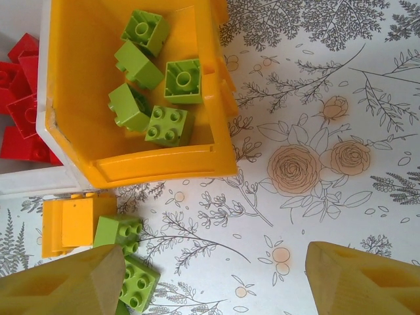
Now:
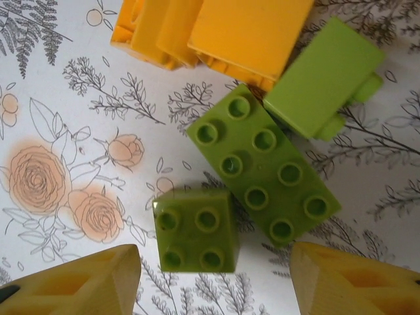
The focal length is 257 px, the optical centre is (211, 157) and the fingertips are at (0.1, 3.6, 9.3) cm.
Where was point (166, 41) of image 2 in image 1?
[55, 247]
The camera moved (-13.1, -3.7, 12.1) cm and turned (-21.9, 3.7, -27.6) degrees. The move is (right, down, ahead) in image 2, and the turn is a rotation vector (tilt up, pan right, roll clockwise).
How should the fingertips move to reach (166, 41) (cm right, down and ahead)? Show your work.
Same point in image 1: (55, 247)
Lens distortion: small
Corrected for the turn = (55, 247) rotated by (21.9, -3.7, 27.6) degrees = (31, 62)
Parallax in x = 31 - 166 = -135 px
Pixels from centre = 31 - 211 = -180 px
Depth = (focal length * move right - pixels from centre * move ahead) / parallax = (257 * (-13.1) - (-180) * 12.1) / (-135) = (-3366.7 - (-2178)) / (-135) = -1188.7 / (-135) = 8.8 cm
Right of the camera = (x - centre x) * depth / focal length = (166 - 211) * 8.8 / 257 = -1.5 cm
Down from the camera = (y - centre y) * depth / focal length = (41 - 157) * 8.8 / 257 = -4.0 cm
Offset = (right, down, depth) - fingertips = (-1.5, -4.0, 8.8) - (0.1, 3.6, 9.3) = (-1.6, -7.6, -0.5) cm
Between the fingers? no
